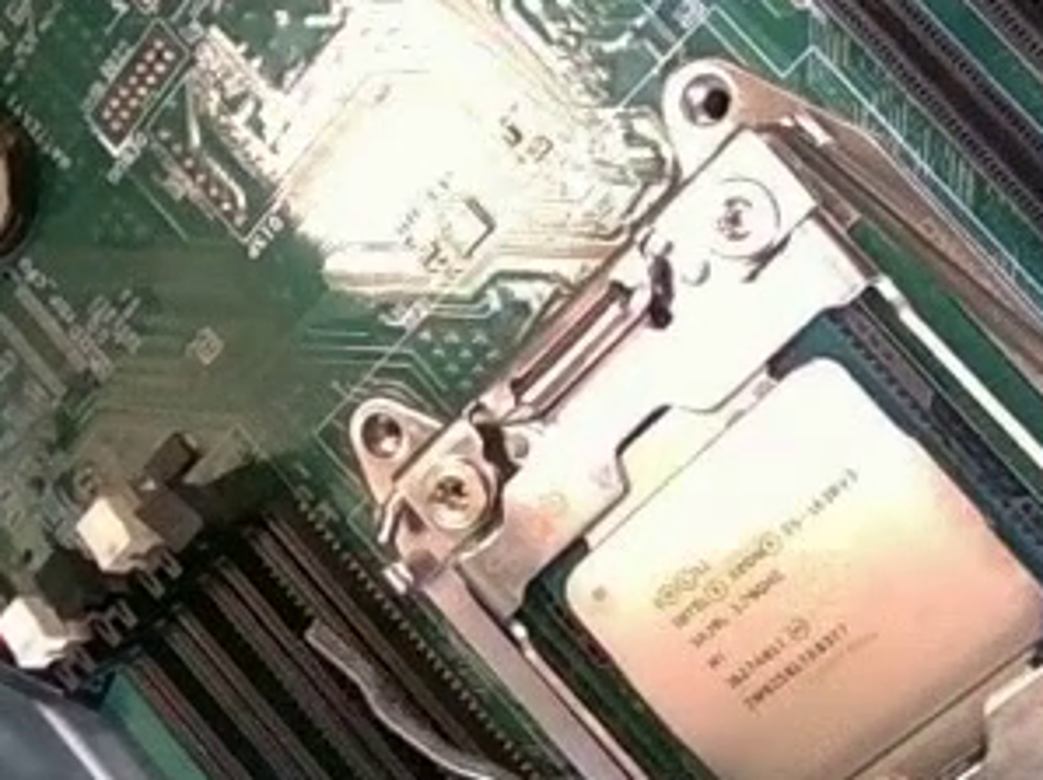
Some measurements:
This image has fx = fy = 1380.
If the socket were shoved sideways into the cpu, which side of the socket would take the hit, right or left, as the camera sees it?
right

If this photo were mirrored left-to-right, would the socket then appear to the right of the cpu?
yes

